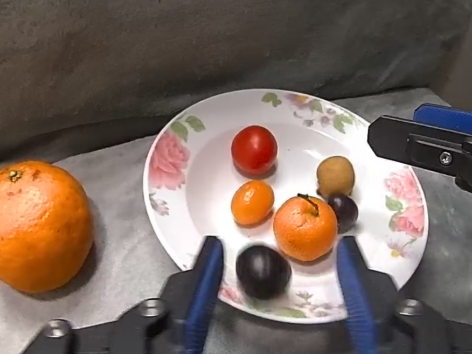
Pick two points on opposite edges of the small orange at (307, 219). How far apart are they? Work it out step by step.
Real span: about 3.5 cm
Edge pixels: (294, 258), (315, 197)
Apparent span = sqrt((315 - 294)^2 + (258 - 197)^2) = 65 px
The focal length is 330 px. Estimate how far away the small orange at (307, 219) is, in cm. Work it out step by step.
Depth = focal length * real span / apparent span = 330 * 3.5 / 65 = 17.8 cm
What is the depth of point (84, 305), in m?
0.142
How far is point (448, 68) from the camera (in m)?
0.434
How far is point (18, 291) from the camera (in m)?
0.132
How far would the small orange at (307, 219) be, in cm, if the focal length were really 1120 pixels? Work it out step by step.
Depth = focal length * real span / apparent span = 1120 * 3.5 / 65 = 60.3 cm
